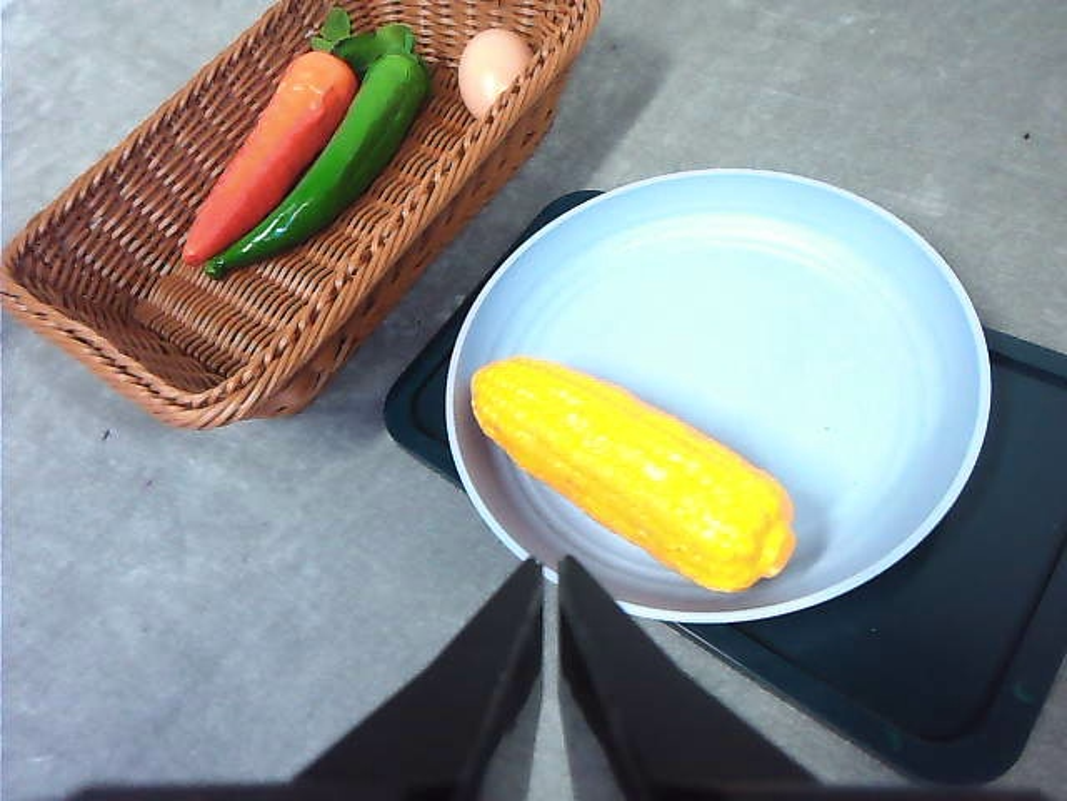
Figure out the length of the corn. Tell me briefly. Looks like 0.131 m.
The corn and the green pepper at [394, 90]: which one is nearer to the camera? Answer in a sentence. The corn sits closer.
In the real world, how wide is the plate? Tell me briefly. About 0.194 m, judging by the image.
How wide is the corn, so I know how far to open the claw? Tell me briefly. Close to 0.044 m.
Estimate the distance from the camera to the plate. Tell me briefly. Roughly 0.317 m.
